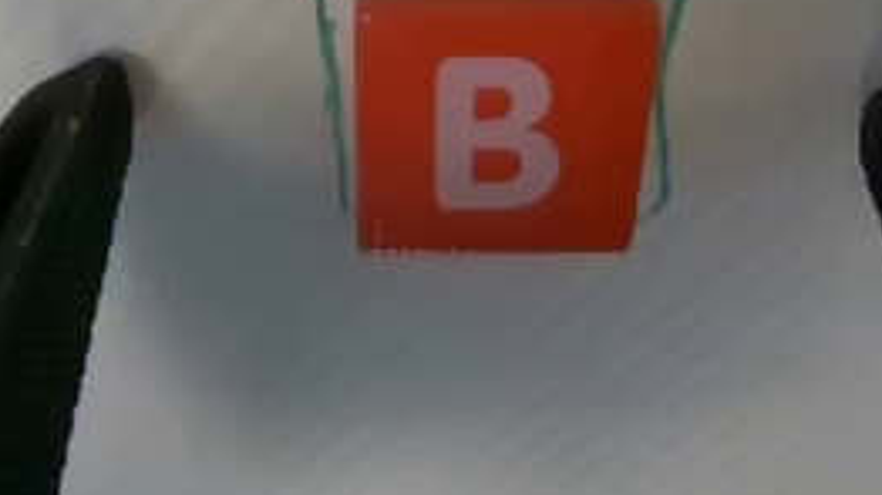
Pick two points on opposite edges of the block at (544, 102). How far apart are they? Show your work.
Actual size: about 3.0 cm
Opposite edges: (355, 102), (651, 102)
Apparent size = 651 - 355 = 296 px
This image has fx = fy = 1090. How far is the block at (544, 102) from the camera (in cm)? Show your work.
Distance from the camera = focal length * actual size / apparent size = 1090 * 3.0 / 296 = 11.0 cm
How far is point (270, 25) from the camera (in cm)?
12.0
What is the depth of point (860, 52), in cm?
12.3
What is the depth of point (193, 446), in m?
0.151
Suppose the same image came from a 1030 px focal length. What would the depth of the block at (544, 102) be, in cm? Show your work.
Distance from the camera = focal length * actual size / apparent size = 1030 * 3.0 / 296 = 10.4 cm
